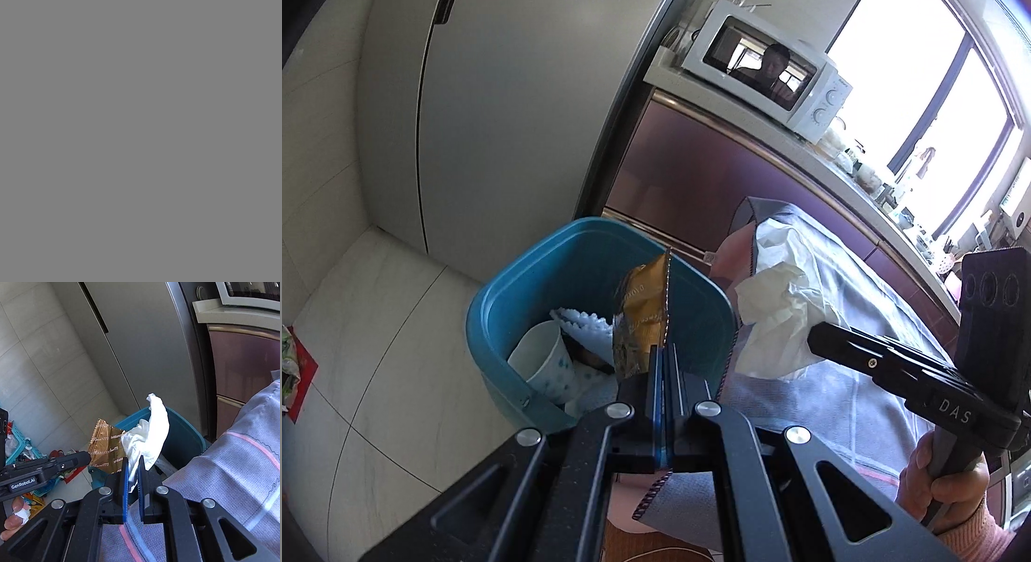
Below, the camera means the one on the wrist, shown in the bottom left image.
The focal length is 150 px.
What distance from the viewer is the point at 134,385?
0.948 metres

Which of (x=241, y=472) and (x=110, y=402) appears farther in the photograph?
(x=110, y=402)

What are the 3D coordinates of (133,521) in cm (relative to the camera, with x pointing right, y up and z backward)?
(-0.5, -9.6, -12.5)

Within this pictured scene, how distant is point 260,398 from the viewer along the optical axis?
0.175 m

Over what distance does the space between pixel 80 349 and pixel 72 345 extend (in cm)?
7.5

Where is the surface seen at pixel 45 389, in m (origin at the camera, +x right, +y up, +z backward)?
(-0.731, 0.258, -1.002)

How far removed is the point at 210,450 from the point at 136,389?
85.7cm

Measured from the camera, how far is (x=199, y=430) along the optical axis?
0.768 m

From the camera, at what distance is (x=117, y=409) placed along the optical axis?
1.495 meters

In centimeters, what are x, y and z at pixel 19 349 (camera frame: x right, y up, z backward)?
(-87.1, 54.1, -75.6)

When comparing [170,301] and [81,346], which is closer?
[170,301]

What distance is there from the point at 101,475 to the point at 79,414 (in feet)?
3.670

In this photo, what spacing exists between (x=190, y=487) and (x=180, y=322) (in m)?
0.499

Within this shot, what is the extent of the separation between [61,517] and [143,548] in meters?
0.094

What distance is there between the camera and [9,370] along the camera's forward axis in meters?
0.757

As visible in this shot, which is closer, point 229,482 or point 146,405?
point 229,482

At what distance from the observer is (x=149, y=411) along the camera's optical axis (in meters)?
0.353

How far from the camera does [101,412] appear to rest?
4.570 feet

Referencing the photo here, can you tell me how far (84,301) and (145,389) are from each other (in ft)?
2.197

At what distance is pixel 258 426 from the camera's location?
143 millimetres

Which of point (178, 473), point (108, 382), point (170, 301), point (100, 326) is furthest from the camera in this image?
point (108, 382)

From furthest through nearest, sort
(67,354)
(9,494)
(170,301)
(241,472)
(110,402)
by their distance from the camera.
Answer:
(110,402) → (67,354) → (170,301) → (241,472) → (9,494)

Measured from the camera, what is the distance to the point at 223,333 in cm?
41.1
